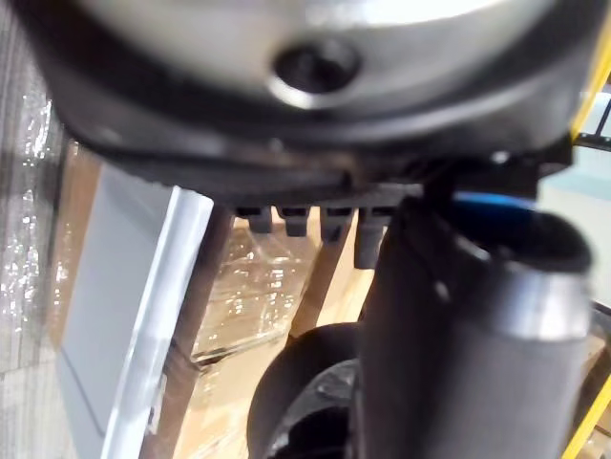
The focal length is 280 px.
- Is point (x=543, y=324) nearer than 20 millimeters to the camera or not? Return a boolean.
- false
- Point (x=146, y=82) is how far from the camera? A rough figure will do.
- 45 millimeters
- In this picture, how far from the camera is point (x=347, y=23)? A rough figure will do.
- 39 millimeters
